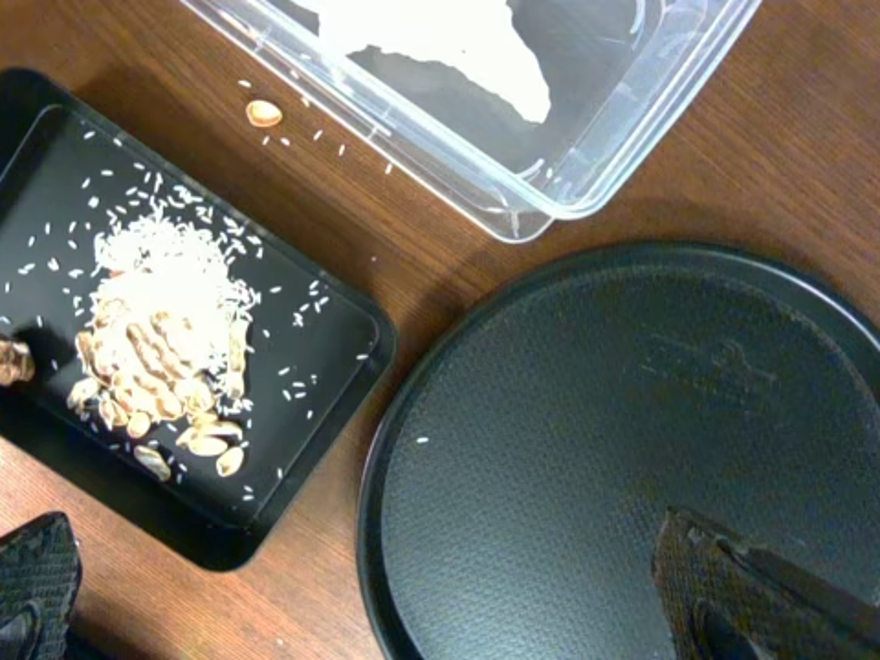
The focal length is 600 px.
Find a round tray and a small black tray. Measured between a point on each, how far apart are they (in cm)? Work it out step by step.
Round tray: pixel (666, 378), depth ~ 37.7 cm
Small black tray: pixel (33, 143), depth ~ 36.4 cm
Difference in the image plane ~ 42.1 cm
Depth difference = 37.7 - 36.4 = 1.3 cm
Total distance = sqrt(difference in the image plane**2 + depth difference**2) = sqrt(42.1**2 + 1.3**2) = 42.1 cm
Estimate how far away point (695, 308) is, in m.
0.37
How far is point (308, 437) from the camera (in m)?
0.38
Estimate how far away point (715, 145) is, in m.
0.37
